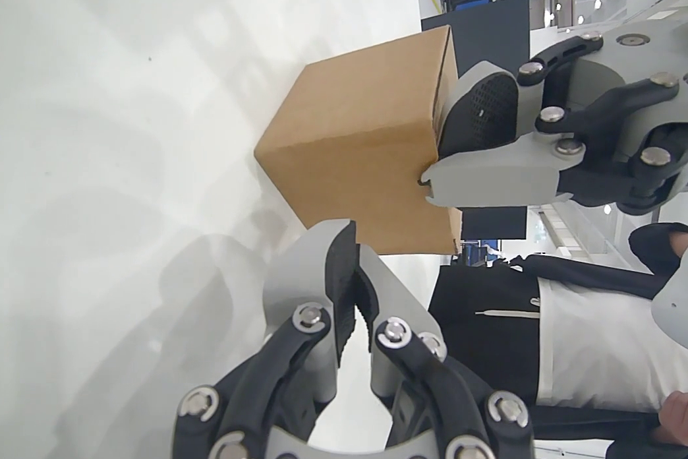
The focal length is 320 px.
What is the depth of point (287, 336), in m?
0.083
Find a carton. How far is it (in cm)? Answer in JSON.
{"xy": [362, 149], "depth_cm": 13.4}
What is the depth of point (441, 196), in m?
0.137
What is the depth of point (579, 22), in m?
6.384
